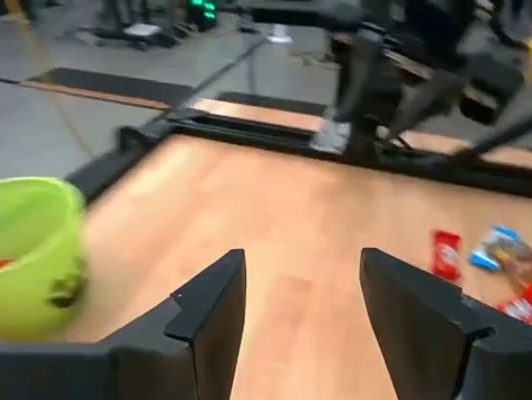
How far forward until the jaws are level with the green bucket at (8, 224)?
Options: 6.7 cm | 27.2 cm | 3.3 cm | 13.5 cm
27.2 cm

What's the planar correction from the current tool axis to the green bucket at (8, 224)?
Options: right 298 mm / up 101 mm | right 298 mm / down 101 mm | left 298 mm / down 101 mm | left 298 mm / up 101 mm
left 298 mm / down 101 mm

